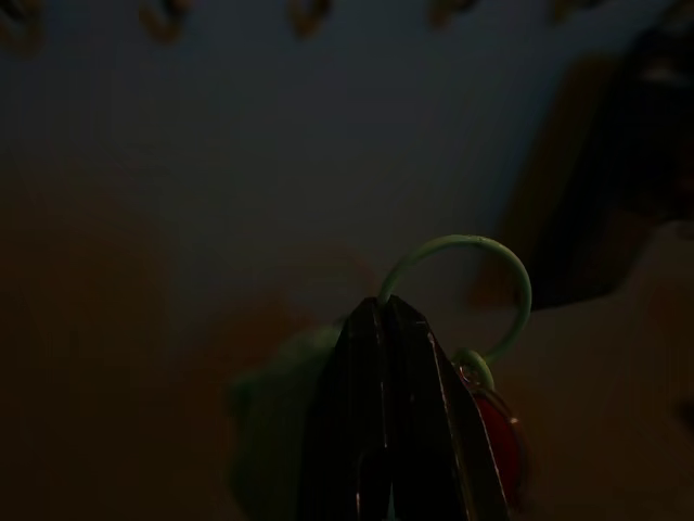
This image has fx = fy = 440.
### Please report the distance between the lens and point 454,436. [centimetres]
roughly 6.7 centimetres

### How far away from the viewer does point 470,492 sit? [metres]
roughly 0.063 metres

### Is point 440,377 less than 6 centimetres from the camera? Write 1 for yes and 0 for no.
0

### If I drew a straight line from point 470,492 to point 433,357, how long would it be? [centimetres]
roughly 2.4 centimetres

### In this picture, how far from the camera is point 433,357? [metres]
roughly 0.081 metres

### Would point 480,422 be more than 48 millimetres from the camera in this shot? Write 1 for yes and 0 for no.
1

